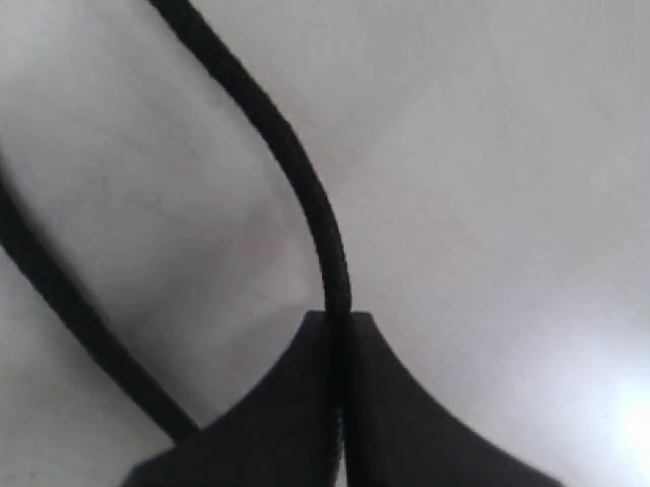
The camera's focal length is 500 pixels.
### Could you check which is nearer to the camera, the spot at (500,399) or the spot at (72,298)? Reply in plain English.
The closer one is the spot at (72,298).

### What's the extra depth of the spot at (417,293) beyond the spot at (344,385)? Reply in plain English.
Estimated 0.054 m.

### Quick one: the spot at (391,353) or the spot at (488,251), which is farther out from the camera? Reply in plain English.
The spot at (488,251) is further away.

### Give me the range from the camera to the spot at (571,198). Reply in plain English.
It's about 0.176 m away.

